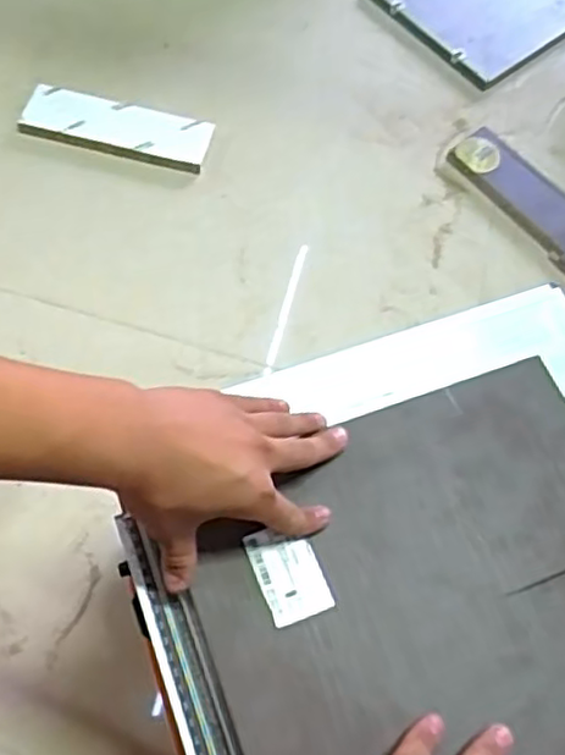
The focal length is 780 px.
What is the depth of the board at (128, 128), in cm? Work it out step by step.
Edge pixels: (25, 107), (208, 150)
Real size ≈ 26.1 cm
Size in the image = √((208 - 25)² + (150 - 107)²) = 188 px
Depth = focal length × real size / size in the image = 780 × 26.1 / 188 = 108.3 cm
